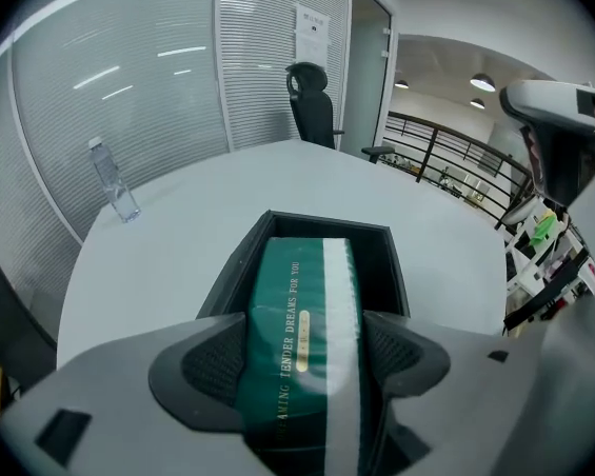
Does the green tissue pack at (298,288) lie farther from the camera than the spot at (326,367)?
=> yes
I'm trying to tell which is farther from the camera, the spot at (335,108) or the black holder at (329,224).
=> the spot at (335,108)
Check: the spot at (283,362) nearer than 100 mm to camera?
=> yes
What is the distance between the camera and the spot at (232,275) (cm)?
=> 10.3 cm
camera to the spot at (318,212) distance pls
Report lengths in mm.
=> 310 mm
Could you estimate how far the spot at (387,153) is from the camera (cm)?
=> 81.8 cm
